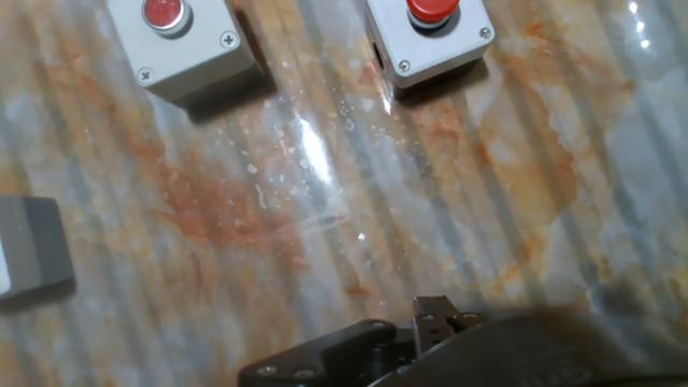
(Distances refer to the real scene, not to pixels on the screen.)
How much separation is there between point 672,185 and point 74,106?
49.2 cm

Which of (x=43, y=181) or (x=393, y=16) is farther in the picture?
(x=43, y=181)

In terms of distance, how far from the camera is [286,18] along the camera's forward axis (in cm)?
40.8

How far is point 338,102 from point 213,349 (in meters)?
0.226

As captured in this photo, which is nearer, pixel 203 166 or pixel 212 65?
pixel 212 65

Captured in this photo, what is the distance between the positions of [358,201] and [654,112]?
247mm

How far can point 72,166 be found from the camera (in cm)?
40.8

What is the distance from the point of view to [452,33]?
33.1 centimetres

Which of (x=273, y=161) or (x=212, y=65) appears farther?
(x=273, y=161)

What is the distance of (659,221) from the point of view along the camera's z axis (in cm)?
38.6

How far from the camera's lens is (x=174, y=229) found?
402 millimetres

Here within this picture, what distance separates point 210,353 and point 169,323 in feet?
0.136

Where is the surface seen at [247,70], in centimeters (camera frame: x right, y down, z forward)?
(-7.7, -9.4, 36.4)

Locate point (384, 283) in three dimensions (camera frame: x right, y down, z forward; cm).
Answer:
(2.7, 7.1, 39.2)

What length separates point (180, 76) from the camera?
1.079 feet

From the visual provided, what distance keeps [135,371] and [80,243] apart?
115 mm

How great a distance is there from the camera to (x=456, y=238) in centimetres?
39.1

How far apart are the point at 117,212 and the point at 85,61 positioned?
131mm

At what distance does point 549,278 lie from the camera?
38.7cm

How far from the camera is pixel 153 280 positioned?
400mm

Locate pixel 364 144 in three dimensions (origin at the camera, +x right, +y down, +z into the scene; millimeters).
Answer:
(12, -42, 399)
